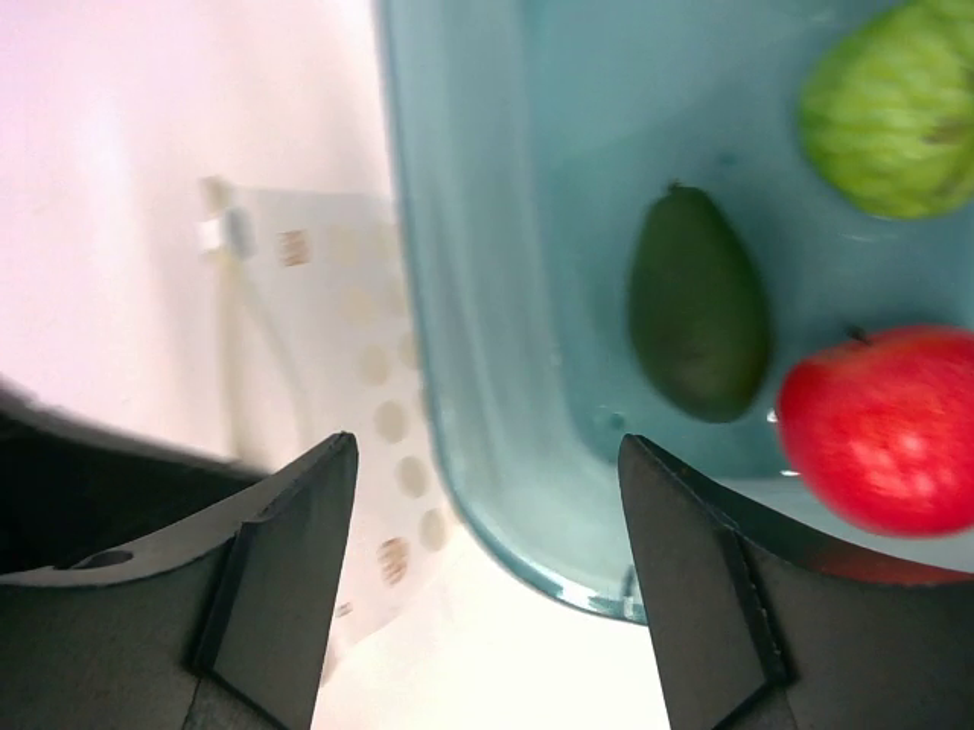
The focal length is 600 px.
Which way, right or left, is the wrong direction to pan the camera to centre the bumpy lime fruit at (x=888, y=102)?
A) right B) left
-> B
Suppose a fan blew on the bumpy lime fruit at (x=888, y=102) from the side that faces away from the centre of the picture. Which way would it get pushed, right or left?
A) right B) left
-> B
